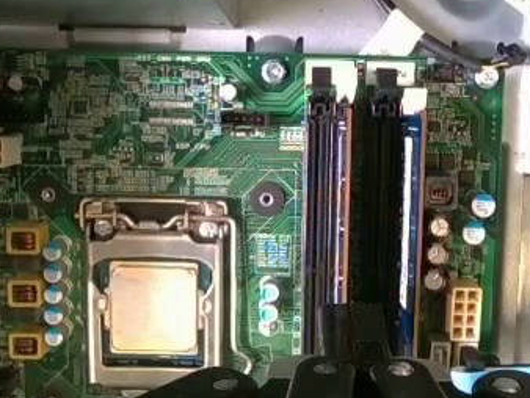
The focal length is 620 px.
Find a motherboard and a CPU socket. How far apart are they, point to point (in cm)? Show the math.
Motherboard: pixel (44, 234), depth ≈ 21.0 cm
CPU socket: pixel (163, 265), depth ≈ 21.0 cm
Offset across the image ≈ 4.2 cm
Depth offset = 21.0 − 21.0 = 0.0 cm
Total distance = √(offset across the image² + depth offset²) = √(4.2² + 0.0²) = 4.2 cm
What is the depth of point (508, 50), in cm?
20.8
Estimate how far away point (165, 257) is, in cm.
21.0
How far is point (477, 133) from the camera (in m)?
0.213
